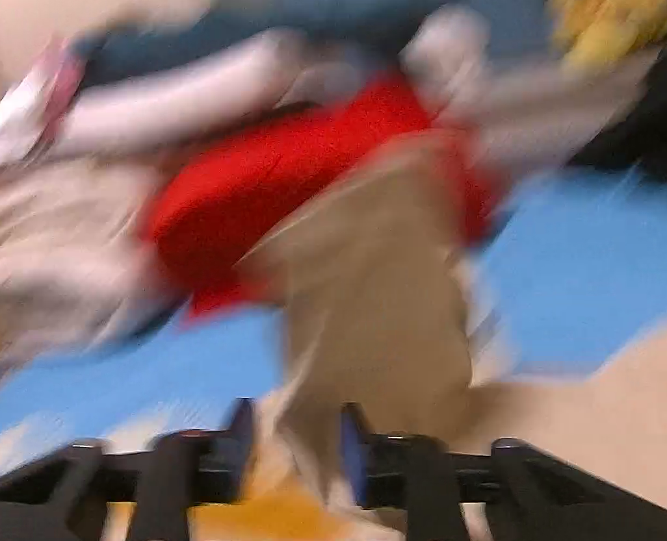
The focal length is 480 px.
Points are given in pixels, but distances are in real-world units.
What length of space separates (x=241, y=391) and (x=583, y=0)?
50.84 inches

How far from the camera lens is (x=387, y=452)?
0.095 meters

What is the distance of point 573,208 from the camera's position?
0.711 m

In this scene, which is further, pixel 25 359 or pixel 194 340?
pixel 25 359

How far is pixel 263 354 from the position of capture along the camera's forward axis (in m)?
0.661

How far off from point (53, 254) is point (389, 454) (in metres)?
0.946

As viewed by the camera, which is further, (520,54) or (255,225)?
(520,54)

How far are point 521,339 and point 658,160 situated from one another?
48.3cm

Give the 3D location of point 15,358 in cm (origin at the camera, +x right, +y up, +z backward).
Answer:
(-77.7, -20.9, -100.4)

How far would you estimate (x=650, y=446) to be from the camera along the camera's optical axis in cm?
30.4

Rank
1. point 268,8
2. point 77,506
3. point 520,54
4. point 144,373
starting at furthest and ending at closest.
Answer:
point 520,54, point 268,8, point 144,373, point 77,506

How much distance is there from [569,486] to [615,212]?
708 mm

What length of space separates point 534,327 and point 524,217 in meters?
0.294

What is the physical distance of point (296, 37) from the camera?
0.820m

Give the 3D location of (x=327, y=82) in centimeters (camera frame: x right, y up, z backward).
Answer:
(-0.6, 31.8, -78.3)

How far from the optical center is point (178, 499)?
0.226ft

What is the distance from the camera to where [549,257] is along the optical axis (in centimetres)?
60.9

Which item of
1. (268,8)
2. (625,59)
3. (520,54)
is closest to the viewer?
(268,8)

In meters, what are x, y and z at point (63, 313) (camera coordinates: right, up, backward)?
(-0.567, -0.085, -0.916)

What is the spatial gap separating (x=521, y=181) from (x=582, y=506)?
0.904 metres

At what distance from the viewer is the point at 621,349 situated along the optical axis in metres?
0.413

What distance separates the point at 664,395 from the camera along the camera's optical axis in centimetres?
34.1
